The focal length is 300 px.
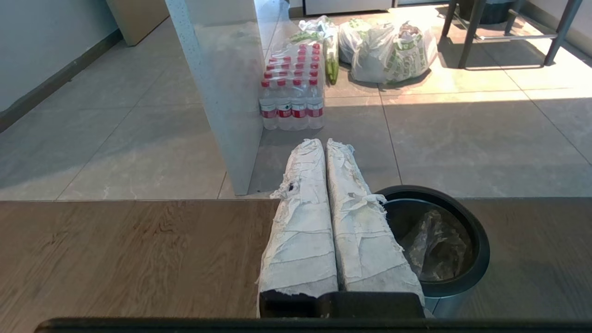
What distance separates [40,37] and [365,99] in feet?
6.076

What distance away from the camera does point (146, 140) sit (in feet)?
4.298

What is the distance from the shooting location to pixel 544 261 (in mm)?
780

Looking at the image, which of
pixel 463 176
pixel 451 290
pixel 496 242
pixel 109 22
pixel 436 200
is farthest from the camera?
pixel 109 22

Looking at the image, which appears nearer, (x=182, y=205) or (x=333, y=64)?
(x=182, y=205)

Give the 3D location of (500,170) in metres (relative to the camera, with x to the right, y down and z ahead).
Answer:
(0.695, 0.008, 1.010)

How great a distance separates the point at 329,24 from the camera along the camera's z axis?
166.7cm

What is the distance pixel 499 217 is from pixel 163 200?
1.083 metres

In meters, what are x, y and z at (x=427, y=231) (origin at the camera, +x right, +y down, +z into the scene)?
(0.246, 0.120, 0.561)

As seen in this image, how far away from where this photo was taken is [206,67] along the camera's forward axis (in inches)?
27.82

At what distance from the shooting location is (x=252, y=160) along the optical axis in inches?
42.71

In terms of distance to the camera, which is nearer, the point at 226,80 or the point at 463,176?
the point at 226,80

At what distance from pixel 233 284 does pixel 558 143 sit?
4.076ft

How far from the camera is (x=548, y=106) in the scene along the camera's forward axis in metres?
1.256

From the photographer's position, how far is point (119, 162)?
121.7 centimetres

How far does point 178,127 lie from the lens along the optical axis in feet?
4.448

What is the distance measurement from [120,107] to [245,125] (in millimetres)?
929
